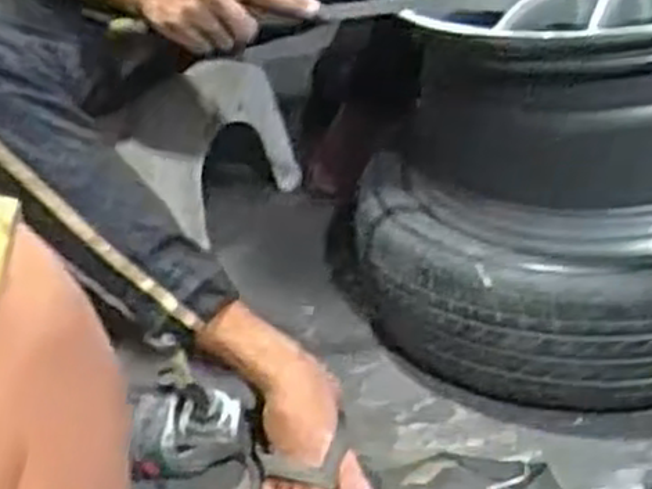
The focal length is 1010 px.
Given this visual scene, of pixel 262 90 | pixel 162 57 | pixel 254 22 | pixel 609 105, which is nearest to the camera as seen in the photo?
pixel 609 105

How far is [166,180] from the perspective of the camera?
1291 millimetres

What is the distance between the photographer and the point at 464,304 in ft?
3.049

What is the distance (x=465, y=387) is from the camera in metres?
0.985

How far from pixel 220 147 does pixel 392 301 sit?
492 mm

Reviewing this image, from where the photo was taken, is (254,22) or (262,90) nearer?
(254,22)

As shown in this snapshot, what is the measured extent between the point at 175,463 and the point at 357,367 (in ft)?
0.796

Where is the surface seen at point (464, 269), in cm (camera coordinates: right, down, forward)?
(12.8, 2.3, 92.8)

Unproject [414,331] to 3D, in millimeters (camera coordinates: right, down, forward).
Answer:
(88, 87, 1002)

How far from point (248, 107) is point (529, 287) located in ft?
1.992

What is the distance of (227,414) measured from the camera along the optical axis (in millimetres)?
913

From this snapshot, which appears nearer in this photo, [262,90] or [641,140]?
[641,140]

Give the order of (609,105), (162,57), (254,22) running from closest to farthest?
1. (609,105)
2. (254,22)
3. (162,57)

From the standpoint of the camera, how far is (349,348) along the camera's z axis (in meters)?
1.103

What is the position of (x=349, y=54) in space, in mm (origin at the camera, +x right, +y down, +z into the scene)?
(33, -257, 1390)

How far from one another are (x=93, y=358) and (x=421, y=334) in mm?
649

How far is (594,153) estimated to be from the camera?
0.899m

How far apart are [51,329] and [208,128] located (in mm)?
940

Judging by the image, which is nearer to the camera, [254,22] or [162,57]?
[254,22]

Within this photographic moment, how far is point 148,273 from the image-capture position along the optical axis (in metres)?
0.897

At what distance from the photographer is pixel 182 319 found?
89.6 cm

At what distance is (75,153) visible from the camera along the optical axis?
2.878 feet

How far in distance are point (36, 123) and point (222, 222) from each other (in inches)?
22.95
